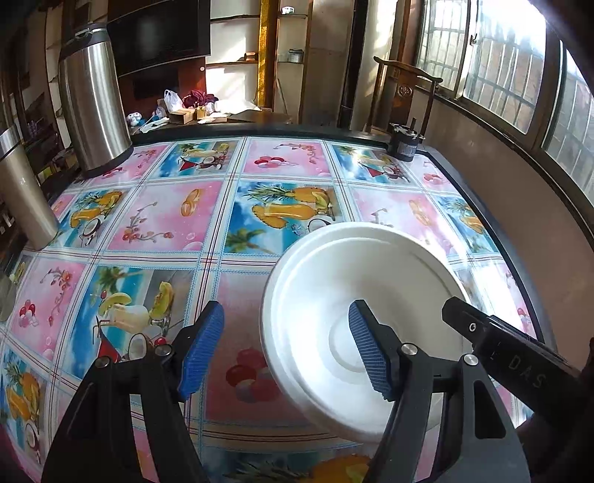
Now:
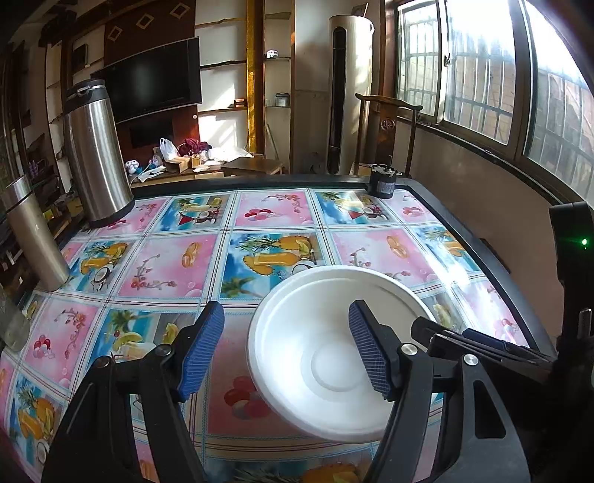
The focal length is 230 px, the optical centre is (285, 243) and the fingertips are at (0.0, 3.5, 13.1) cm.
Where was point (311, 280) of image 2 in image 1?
[333, 239]
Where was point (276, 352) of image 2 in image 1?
[291, 322]
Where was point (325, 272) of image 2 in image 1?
[349, 230]
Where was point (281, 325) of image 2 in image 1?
[297, 291]
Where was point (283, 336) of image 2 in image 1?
[299, 304]
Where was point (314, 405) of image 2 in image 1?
[331, 388]
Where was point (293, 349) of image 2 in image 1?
[310, 319]
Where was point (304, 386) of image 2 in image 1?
[321, 364]
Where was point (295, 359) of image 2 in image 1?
[311, 331]
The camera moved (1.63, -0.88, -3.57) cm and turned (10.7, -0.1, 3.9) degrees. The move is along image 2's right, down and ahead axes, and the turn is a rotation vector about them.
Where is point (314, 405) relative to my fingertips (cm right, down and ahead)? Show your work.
Match in image 1: (331, 388)
Lens distortion: too large to triangulate
Depth by eye ≈ 14.2 cm
Right of the camera ≈ 2.3 cm
Down from the camera ≈ 12.3 cm
Offset = (right, down, depth) − fingertips = (2.3, 12.3, 14.2) − (0.0, 3.5, 13.1) = (2.3, 8.8, 1.1) cm
Between the fingers? no
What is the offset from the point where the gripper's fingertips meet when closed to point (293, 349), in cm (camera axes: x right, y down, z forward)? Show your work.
Match in image 1: (310, 319)
Lens distortion: small
Corrected for the turn = (310, 319) rotated by (-10.7, 0.1, -3.9) degrees = (320, 368)
Disparity in x = 320 − 293 = 27 px
Pixels from centre = 320 − 285 = 35 px
Depth = (focal length × move right − pixels from centre × move ahead) ÷ disparity = (230 × 1.63 − 35 × (-3.57)) ÷ 27 = (374.9 − (-124.95)) ÷ 27 = 499.85 ÷ 27 = 18.5 cm
Right of the camera ≈ 0.7 cm
Down from the camera ≈ 9.2 cm
Offset = (right, down, depth) − fingertips = (0.7, 9.2, 18.5) − (0.0, 3.5, 13.1) = (0.7, 5.7, 5.4) cm
Between the fingers? no
